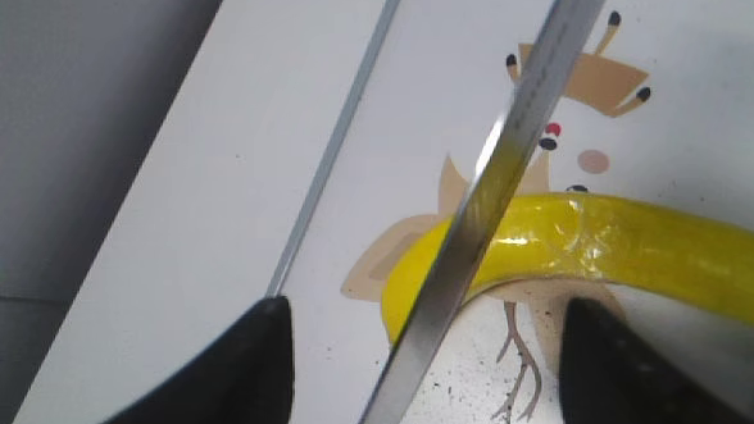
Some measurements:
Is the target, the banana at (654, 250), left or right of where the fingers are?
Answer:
right
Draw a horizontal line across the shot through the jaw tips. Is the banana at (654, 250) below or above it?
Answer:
above
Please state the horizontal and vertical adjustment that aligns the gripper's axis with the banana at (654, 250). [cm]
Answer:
8.7 cm right and 3.4 cm down
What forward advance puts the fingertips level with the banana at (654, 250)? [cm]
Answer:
11.1 cm
